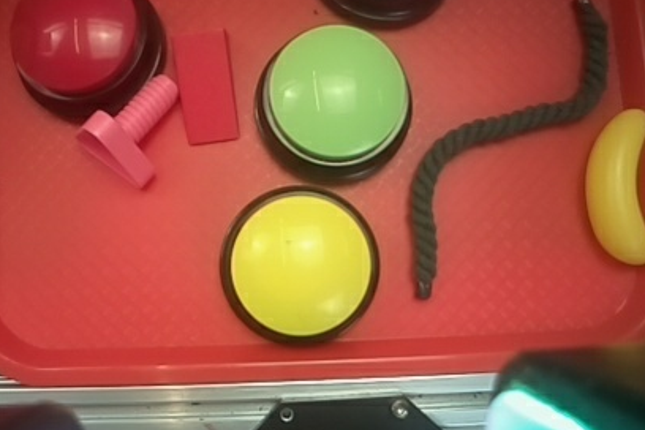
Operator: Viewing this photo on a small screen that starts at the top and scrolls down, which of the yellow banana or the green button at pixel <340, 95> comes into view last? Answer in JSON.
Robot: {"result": "the yellow banana"}
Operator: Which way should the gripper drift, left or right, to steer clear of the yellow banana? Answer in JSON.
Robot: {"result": "left"}
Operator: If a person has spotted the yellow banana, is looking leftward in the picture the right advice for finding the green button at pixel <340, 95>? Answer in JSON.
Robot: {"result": "yes"}
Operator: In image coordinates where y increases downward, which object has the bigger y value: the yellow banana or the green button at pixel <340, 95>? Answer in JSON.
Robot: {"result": "the yellow banana"}
